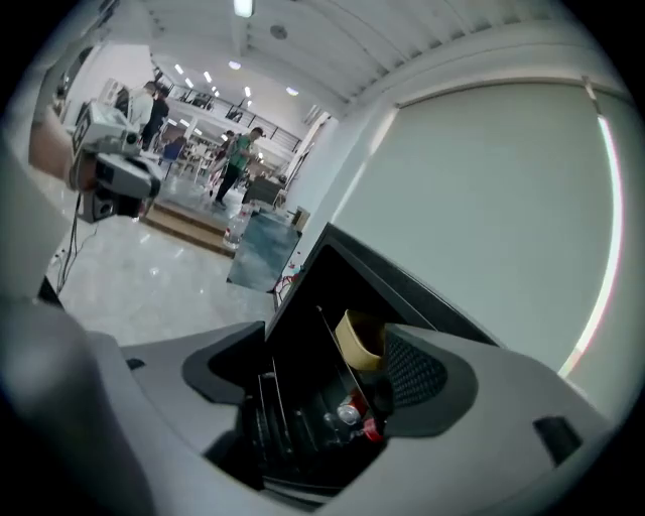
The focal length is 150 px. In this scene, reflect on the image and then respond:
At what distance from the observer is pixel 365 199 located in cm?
125.0

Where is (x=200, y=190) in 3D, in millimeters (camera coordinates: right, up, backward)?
(-2828, 1450, -2850)

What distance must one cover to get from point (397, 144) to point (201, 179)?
15.625 ft

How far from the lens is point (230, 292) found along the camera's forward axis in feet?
4.418

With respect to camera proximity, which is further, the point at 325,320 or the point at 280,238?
the point at 280,238

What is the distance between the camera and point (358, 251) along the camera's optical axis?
0.683 feet

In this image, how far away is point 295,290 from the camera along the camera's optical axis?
0.320m

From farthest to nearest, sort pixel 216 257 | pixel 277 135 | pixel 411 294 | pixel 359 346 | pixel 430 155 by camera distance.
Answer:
pixel 277 135
pixel 216 257
pixel 430 155
pixel 359 346
pixel 411 294

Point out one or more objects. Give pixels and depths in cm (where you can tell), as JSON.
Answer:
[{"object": "open fridge", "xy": [311, 292], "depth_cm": 32.6}, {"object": "tan container", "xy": [361, 339]}]

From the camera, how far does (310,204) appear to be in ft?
5.469

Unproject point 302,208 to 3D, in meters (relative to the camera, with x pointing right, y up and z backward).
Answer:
(-0.228, 0.559, -1.836)

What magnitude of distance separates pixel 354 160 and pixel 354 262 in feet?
4.861

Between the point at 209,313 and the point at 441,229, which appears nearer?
the point at 441,229

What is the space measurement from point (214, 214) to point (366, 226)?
247.1 centimetres

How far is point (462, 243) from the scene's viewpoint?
1.754 feet

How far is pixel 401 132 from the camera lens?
1.071 metres

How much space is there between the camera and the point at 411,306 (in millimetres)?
119

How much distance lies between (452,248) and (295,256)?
132.9 centimetres
